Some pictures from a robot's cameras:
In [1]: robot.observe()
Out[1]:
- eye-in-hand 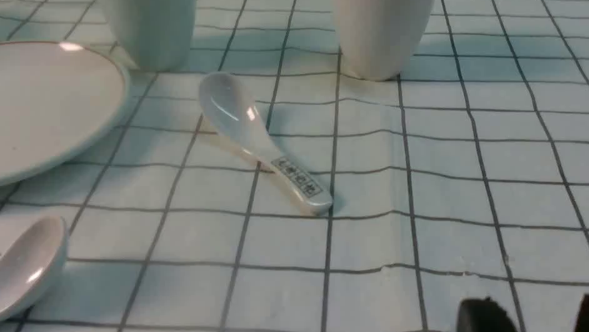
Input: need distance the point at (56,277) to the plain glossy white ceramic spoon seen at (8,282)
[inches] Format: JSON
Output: {"value_in": 1.0}
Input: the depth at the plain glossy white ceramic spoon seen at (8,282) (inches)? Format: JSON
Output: {"value_in": 11.3}
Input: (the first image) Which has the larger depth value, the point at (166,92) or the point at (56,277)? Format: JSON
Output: {"value": "point at (166,92)"}
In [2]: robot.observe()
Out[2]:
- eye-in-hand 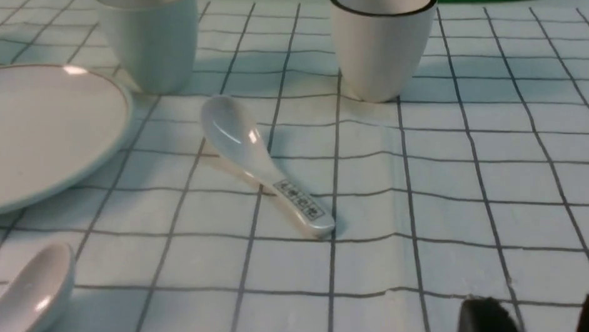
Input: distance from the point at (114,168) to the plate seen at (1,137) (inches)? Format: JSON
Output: {"value_in": 3.6}
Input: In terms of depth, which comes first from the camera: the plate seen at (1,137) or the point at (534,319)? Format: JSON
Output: {"value": "point at (534,319)"}
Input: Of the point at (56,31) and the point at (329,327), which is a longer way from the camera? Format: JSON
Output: {"value": "point at (56,31)"}
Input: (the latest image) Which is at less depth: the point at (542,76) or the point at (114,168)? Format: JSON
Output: {"value": "point at (114,168)"}
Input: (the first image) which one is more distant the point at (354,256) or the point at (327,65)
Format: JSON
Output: {"value": "point at (327,65)"}
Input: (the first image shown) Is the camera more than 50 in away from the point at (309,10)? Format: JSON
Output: {"value": false}
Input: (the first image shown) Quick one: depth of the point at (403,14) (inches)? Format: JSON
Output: {"value_in": 15.7}
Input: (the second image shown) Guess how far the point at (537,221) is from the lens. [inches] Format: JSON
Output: {"value_in": 13.3}
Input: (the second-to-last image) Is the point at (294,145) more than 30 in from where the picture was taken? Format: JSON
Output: {"value": false}
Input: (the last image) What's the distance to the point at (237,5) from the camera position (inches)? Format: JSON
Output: {"value_in": 24.4}
